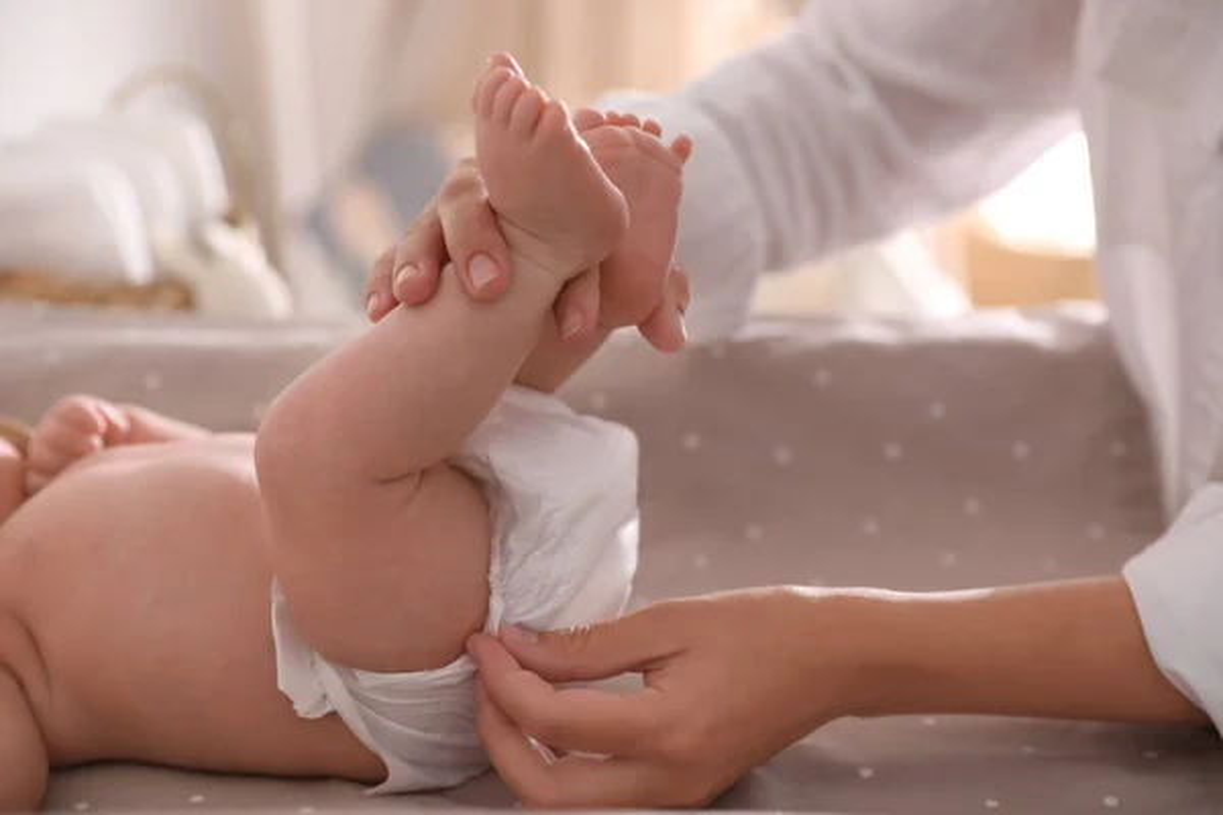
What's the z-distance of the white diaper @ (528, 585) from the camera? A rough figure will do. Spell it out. ninety-six centimetres
